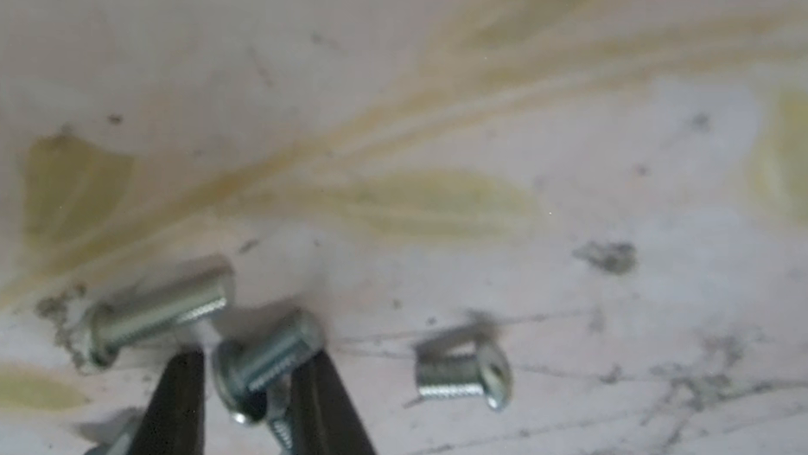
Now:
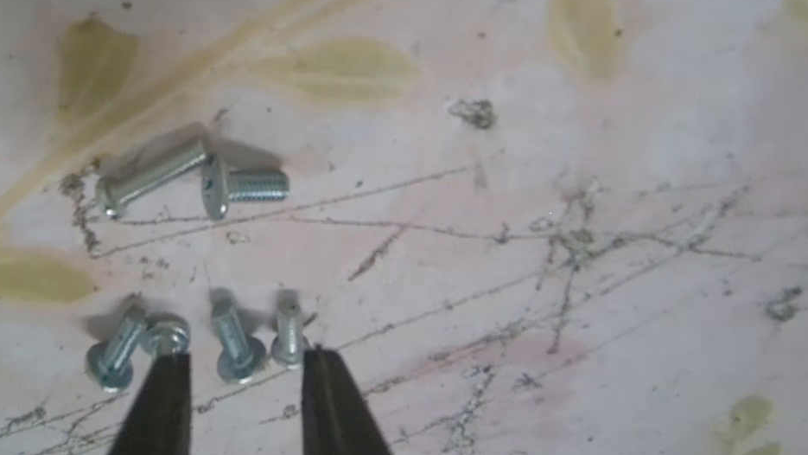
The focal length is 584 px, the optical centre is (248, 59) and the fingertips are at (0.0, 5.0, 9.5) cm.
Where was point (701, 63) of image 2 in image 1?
out of view
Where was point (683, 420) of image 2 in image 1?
out of view
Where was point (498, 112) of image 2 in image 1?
[641, 257]
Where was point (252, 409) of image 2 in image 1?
out of view
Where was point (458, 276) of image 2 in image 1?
[544, 409]
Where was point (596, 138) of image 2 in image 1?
[773, 288]
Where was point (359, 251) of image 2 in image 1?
[421, 382]
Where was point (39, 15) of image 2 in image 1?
out of view
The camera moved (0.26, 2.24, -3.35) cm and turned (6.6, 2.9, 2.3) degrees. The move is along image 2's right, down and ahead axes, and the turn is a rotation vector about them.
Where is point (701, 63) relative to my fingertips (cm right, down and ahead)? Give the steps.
Same point in image 1: out of view, so can't triangulate
Depth ≈ 10.9 cm
Right of the camera = (x − centre x) × depth ÷ focal length = (701 − 248) × 10.9 ÷ 584 = 8.5 cm
Down from the camera = (y − centre y) × depth ÷ focal length = (63 − 59) × 10.9 ÷ 584 = 0.1 cm
From the fingertips = (right, down, depth) − fingertips = (8.5, 0.1, 10.9) − (0.0, 5.0, 9.5) = (8.5, -4.9, 1.4) cm
Between the fingers? no
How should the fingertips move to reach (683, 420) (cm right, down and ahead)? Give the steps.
Same point in image 1: out of view, so can't triangulate
Depth ≈ 17.3 cm
Right of the camera ≈ 13.0 cm
Down from the camera ≈ 10.0 cm
From the fingertips = (right, down, depth) − fingertips = (13.0, 10.0, 17.3) − (0.0, 5.0, 9.5) = (13.0, 5.0, 7.8) cm
Between the fingers? no
